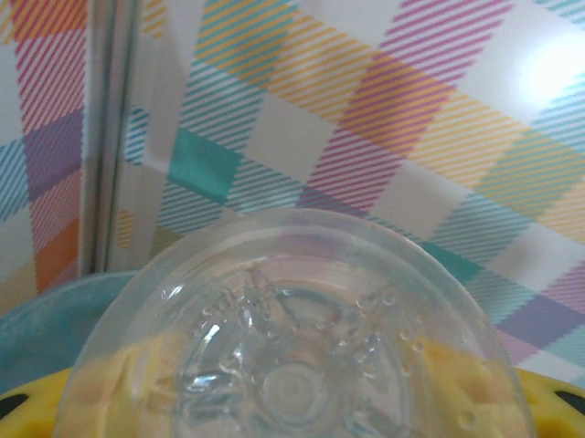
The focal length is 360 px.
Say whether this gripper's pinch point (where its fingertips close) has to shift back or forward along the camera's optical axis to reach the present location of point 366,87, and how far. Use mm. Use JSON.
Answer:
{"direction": "forward", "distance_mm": 281}

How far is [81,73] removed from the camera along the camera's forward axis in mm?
376

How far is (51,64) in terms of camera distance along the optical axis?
1.082ft

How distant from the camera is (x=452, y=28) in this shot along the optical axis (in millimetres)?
329

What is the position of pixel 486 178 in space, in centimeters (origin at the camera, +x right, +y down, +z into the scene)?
(22.6, -4.8, 40.5)

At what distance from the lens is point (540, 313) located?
1.647ft

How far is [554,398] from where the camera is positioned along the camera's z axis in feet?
0.210

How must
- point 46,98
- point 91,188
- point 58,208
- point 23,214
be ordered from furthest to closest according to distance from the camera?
1. point 91,188
2. point 58,208
3. point 23,214
4. point 46,98

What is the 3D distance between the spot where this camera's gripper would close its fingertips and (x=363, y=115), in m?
0.345

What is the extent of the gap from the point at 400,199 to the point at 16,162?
0.414 m

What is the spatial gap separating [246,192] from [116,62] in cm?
21.0

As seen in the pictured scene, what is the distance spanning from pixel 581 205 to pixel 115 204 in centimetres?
60.5

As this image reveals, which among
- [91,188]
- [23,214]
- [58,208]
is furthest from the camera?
[91,188]

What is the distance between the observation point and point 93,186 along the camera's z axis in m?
0.491

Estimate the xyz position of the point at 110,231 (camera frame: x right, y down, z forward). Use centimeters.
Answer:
(-28.1, 1.8, 56.6)

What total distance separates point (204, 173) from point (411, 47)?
0.287m

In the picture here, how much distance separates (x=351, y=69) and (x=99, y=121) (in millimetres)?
301

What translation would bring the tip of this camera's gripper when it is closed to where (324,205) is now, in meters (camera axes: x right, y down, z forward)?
(0.048, -0.054, 0.377)

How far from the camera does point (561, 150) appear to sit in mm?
371

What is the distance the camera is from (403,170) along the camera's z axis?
419 millimetres

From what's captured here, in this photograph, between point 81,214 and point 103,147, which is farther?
point 81,214

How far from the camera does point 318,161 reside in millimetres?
435

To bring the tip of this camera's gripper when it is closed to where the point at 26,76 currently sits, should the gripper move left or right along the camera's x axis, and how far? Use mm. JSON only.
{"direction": "left", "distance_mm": 227}

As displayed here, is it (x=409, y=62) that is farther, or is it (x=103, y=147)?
(x=103, y=147)

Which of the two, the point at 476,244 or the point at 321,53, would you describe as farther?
the point at 476,244

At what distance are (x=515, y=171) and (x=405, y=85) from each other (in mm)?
158

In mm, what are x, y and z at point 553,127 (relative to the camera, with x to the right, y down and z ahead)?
(270, -95, 360)
